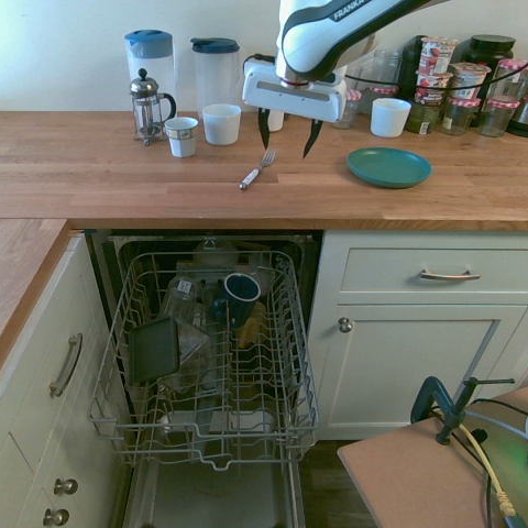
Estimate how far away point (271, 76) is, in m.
0.813
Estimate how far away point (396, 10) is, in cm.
53.2
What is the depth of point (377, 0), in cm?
53.8
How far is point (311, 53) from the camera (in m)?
0.619
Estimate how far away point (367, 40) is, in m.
0.664
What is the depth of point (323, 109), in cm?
82.1
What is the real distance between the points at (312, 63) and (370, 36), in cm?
11.5
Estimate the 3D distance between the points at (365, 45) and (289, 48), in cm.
12.8
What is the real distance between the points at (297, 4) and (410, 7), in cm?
22.3
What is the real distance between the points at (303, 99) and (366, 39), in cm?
17.8
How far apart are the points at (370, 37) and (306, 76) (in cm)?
11.9
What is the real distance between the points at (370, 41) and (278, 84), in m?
0.195
